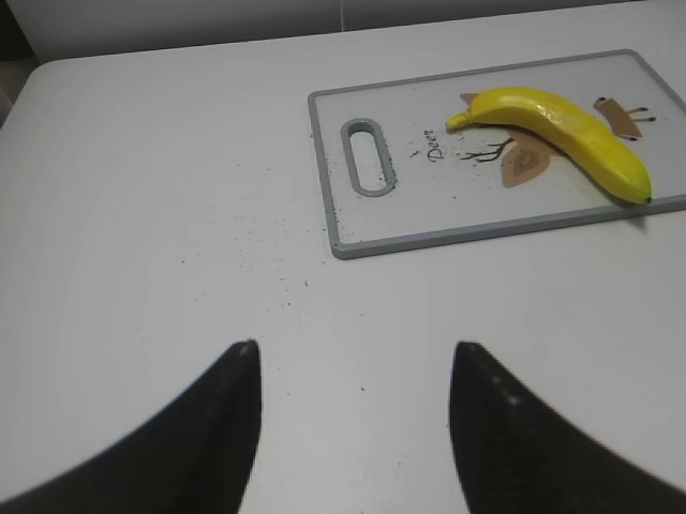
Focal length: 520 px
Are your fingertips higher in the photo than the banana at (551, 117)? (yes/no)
No
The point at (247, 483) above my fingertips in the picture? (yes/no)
No
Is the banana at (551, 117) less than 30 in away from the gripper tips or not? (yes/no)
Yes
